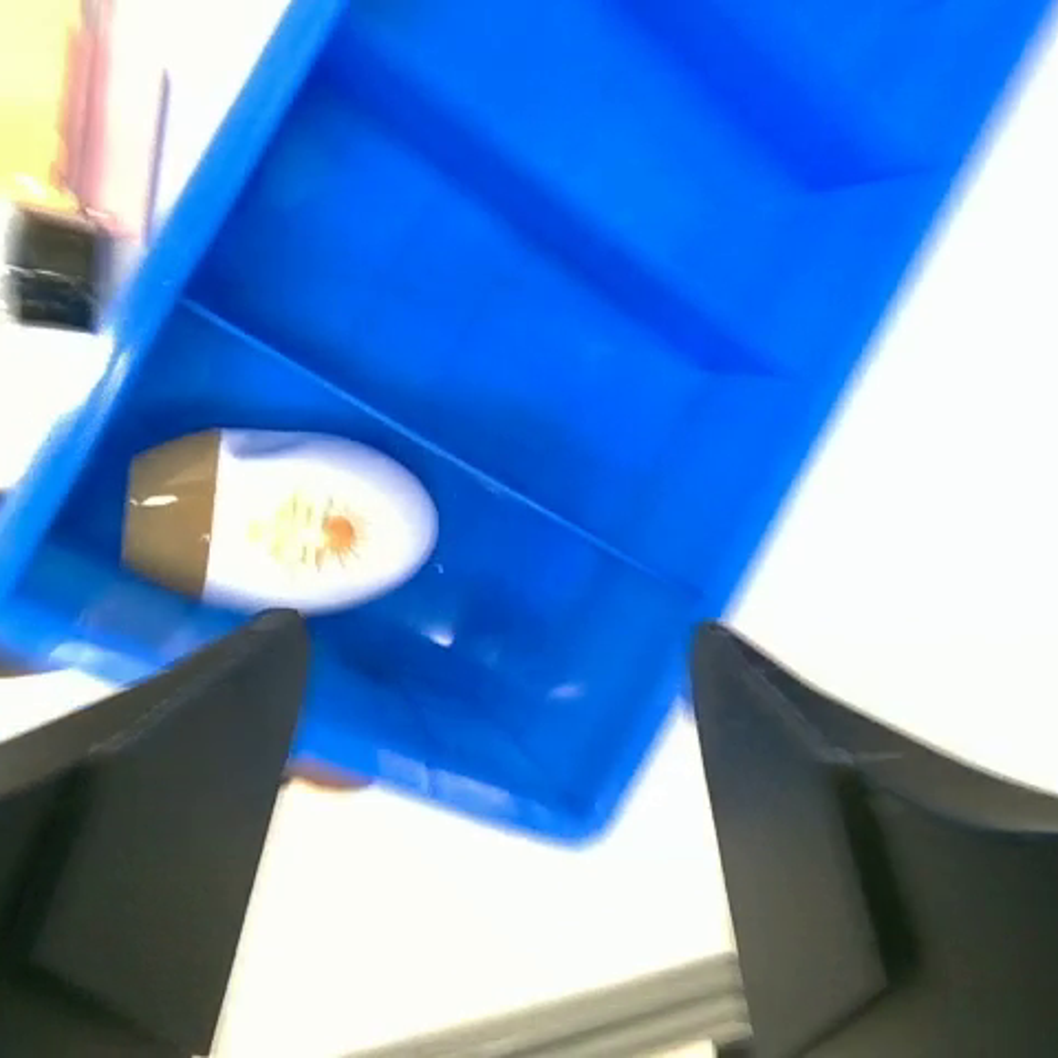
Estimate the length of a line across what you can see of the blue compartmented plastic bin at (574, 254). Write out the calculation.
Actual size: about 19.4 cm
Edges: (208, 157), (796, 473)
Size in pixels = sqrt((796 - 208)^2 + (473 - 157)^2) = 668 px
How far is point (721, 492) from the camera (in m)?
0.298
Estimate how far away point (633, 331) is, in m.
0.339
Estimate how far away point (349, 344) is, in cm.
29.7
